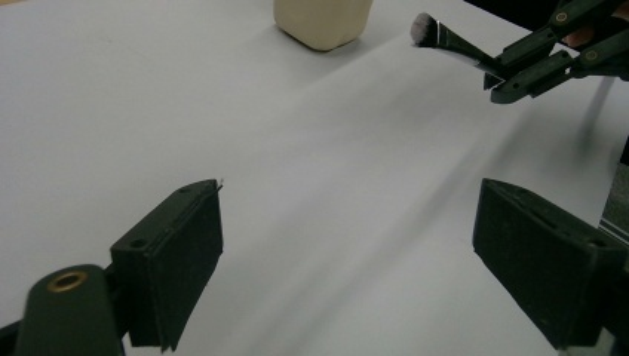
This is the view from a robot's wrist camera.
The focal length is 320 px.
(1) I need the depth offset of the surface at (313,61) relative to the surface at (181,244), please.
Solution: 0.244 metres
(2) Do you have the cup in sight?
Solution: Yes
